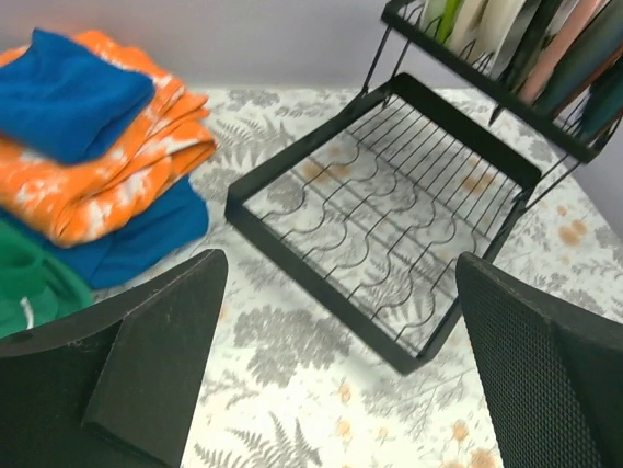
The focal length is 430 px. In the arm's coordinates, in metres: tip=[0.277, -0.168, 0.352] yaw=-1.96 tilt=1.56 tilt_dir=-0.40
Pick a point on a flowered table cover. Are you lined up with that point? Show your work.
Flowered table cover: pixel (296, 396)
Where the gripper would land if lowered straight down: (229, 443)
Offset right in the image ≈ 0.060 m
Offset up in the image ≈ 0.047 m
Image right, in the arm's axes = (cos(yaw), sin(yaw)) = (cos(-1.96), sin(-1.96)) = (-0.379, -0.925)
Image up, in the arm's axes = (-sin(yaw), cos(yaw)) = (0.925, -0.379)
Move = offset right * image right + offset up * image up = 0.060 * (-0.379, -0.925) + 0.047 * (0.925, -0.379) = (0.021, -0.073) m
Target = tip + move = (0.277, -0.168) + (0.021, -0.073) = (0.298, -0.241) m
Length of the move = sqrt(0.021^2 + (-0.073)^2) = 0.076 m
Lined up (within 0.02 m)? 0.076 >= 0.02, so no
